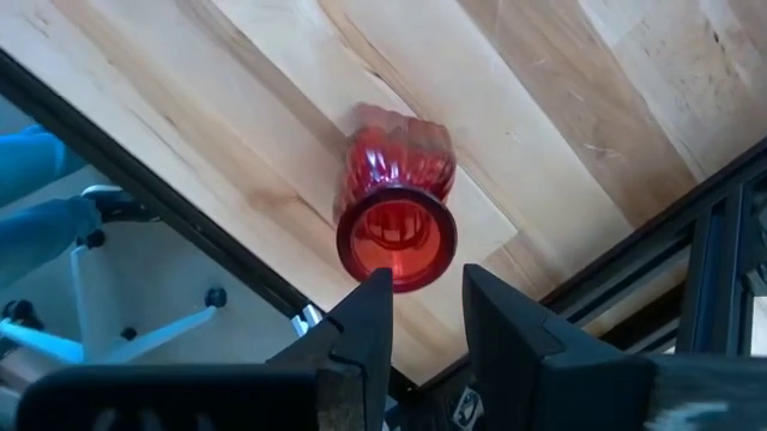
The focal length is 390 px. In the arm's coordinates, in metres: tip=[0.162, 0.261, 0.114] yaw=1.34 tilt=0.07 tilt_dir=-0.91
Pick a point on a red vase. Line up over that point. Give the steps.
Red vase: pixel (396, 234)
Going straight down, the gripper lands at: (426, 252)
Offset right in the picture ≈ -0.009 m
Offset up in the picture ≈ 0.004 m
Picture right, in the arm's axes = (cos(yaw), sin(yaw)) = (cos(1.34), sin(1.34)) = (0.229, 0.973)
Picture up, in the arm's axes = (-sin(yaw), cos(yaw)) = (-0.973, 0.229)
Move = offset right · picture right + offset up · picture up = -0.009 · (0.229, 0.973) + 0.004 · (-0.973, 0.229) = (-0.006, -0.008) m
Goal = tip + move = (0.162, 0.261) + (-0.006, -0.008) = (0.156, 0.253) m
Distance to move = √((-0.006)² + (-0.008)²) = 0.010 m
Already lined up (within 0.02 m)? 0.010 < 0.02, so yes
